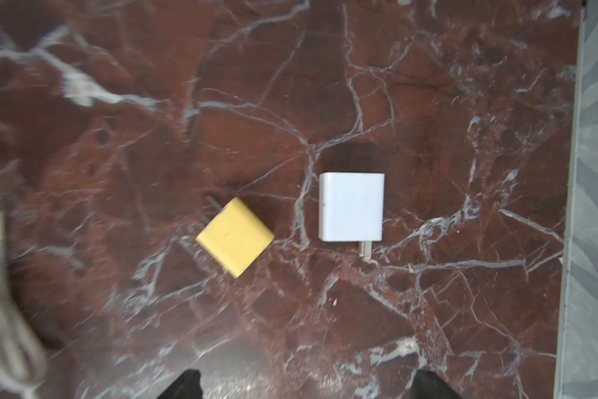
Q: If the white plug at 351,207 were pushed straight away from the yellow plug at 234,237, which way would it move from the camera's view, left or right?
Options: right | left
A: right
Q: Suppose a toss meant for the yellow plug at 234,237 hit the white plug at 351,207 instead. Did it go wide to the left or right of the target, as seen by the camera?
Options: right | left
A: right
